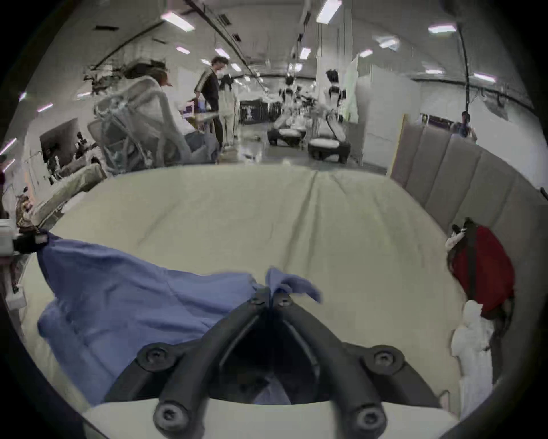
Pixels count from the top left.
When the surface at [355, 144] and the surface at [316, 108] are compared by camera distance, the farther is the surface at [355, 144].
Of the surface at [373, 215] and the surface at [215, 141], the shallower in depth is the surface at [373, 215].
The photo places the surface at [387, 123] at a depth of 1.91 m.
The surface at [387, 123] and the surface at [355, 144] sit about 0.76 m from each other.
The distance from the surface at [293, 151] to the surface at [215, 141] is 1.91 m.
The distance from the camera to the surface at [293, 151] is 2.85 m.
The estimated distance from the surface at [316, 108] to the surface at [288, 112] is 0.88 m.
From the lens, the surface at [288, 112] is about 2.85 m away.
